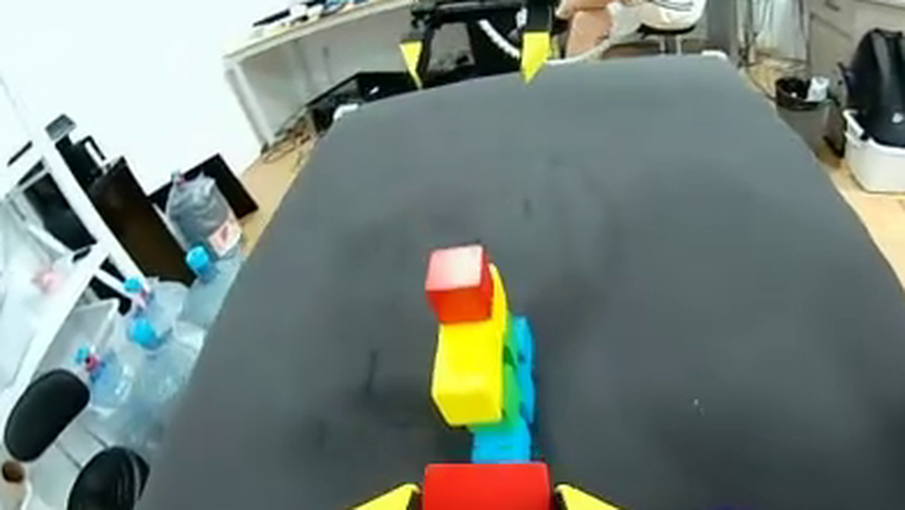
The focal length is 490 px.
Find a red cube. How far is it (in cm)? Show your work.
Position in the image: (458, 280)
Edge pixels: (459, 248), (459, 321)
Size in pixels = 321 − 248 = 73 px
Actual size ≈ 4.1 cm
Distance = focal length × actual size ÷ size in pixels = 490 × 4.1 ÷ 73 = 27.5 cm
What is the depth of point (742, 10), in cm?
207.3
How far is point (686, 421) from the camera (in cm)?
29.5
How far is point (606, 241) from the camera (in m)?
0.429
